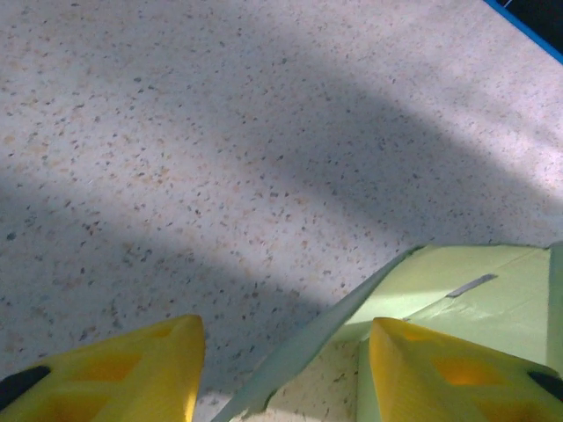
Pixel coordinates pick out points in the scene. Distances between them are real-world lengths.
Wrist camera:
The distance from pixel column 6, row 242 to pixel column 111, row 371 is 10.3 cm.
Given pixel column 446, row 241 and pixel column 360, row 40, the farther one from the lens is pixel column 360, row 40.
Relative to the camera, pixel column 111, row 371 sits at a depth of 7.2 cm.
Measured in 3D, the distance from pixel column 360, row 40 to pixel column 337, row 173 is 16.3 cm.
